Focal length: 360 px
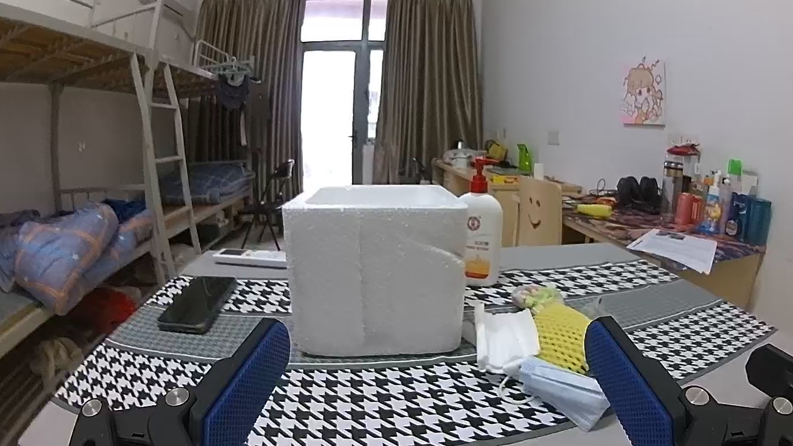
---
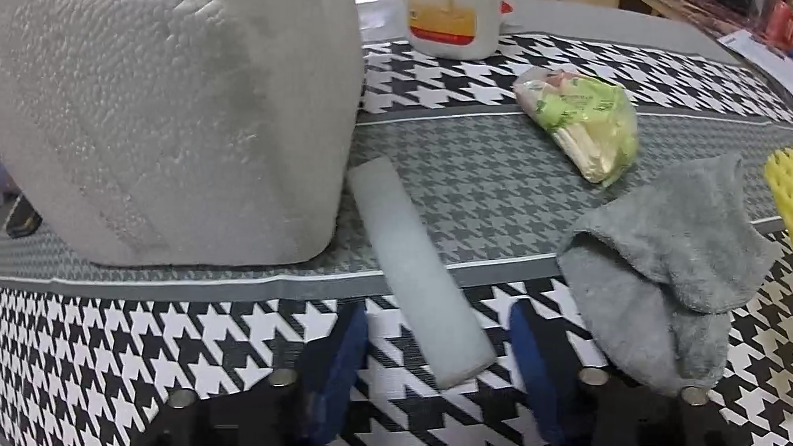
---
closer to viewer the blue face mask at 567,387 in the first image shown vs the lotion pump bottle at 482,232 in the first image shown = blue face mask
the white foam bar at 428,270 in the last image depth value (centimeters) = 13
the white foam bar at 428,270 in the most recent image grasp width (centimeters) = 2
